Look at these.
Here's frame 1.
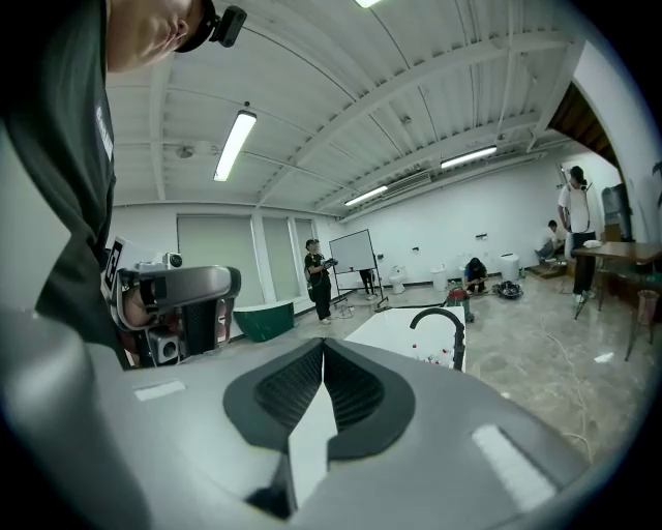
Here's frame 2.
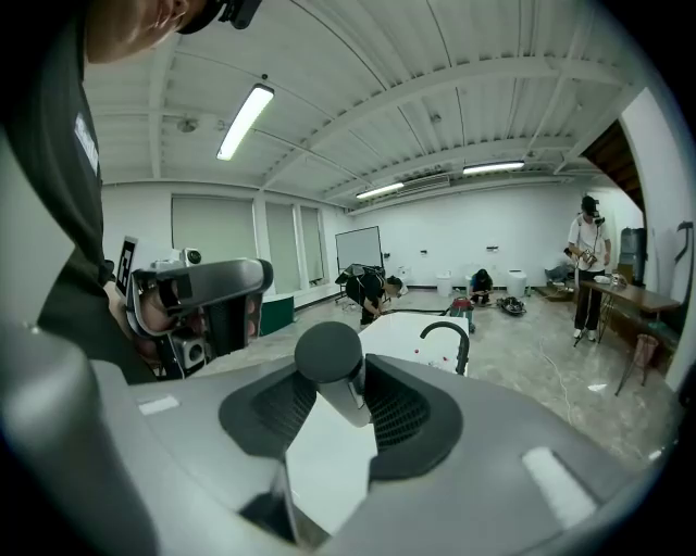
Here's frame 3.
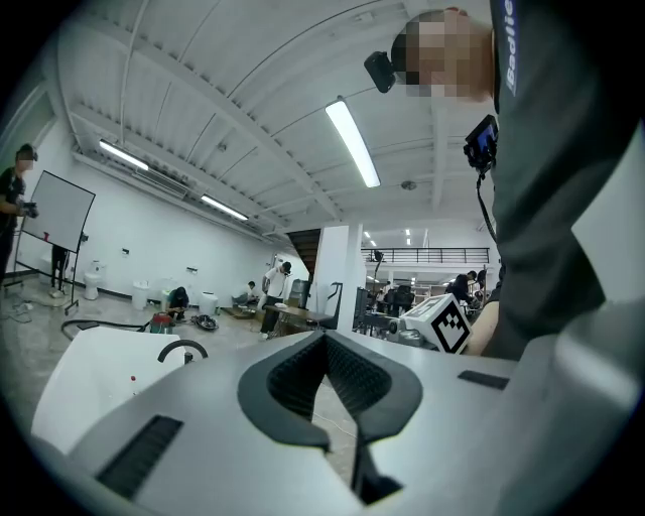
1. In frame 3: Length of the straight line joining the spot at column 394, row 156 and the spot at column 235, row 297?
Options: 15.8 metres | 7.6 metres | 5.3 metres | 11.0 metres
5.3 metres
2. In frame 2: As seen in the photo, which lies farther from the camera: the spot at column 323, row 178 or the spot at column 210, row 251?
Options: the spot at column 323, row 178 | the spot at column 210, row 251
the spot at column 323, row 178
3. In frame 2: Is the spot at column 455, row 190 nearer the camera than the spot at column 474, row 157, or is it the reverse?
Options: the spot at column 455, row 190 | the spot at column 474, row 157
the spot at column 474, row 157
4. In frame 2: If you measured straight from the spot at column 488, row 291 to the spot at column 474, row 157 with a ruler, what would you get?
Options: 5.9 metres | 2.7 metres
2.7 metres
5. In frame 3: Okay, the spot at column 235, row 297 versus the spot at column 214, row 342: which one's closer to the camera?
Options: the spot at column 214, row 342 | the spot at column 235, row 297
the spot at column 214, row 342
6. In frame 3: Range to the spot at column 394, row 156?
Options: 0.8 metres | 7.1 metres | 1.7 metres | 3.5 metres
1.7 metres
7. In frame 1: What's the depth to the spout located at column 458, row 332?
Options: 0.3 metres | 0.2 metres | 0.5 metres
0.5 metres
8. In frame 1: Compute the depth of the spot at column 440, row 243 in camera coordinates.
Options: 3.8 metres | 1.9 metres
3.8 metres
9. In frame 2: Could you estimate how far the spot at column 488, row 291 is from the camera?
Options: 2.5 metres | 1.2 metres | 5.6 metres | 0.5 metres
2.5 metres
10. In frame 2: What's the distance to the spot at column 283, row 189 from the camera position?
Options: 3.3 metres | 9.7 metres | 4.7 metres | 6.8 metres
3.3 metres
